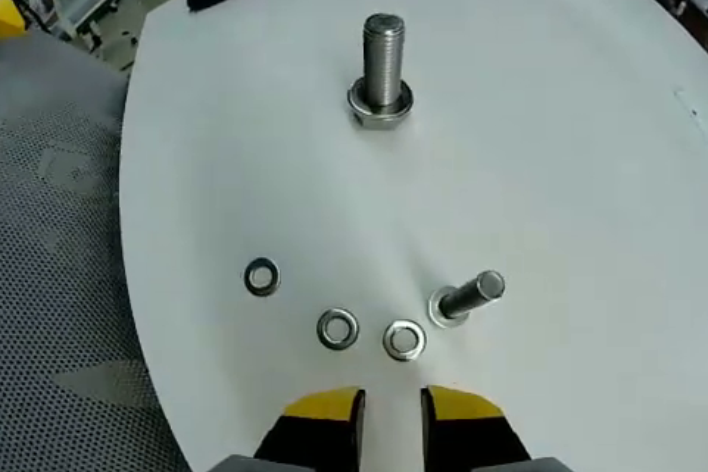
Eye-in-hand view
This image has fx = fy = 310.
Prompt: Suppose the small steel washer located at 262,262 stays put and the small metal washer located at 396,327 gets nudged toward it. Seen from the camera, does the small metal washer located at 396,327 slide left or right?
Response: Left

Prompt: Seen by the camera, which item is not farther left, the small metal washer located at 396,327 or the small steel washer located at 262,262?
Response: The small metal washer

